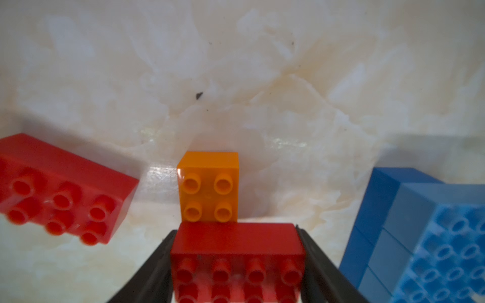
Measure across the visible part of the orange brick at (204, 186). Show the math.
Actual span ~ 2.9 cm
Edge pixels: (178, 186), (238, 187)
Apparent span = sqrt((238 - 178)**2 + (187 - 186)**2) = 60 px
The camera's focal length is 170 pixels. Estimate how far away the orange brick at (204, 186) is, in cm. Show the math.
Distance from the camera = focal length * actual span / apparent span = 170 * 2.9 / 60 = 8.2 cm
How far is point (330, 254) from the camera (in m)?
0.14
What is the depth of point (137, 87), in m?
0.09
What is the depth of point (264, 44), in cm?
8.7
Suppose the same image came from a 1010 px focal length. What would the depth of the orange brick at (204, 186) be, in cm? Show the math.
Distance from the camera = focal length * actual span / apparent span = 1010 * 2.9 / 60 = 48.8 cm
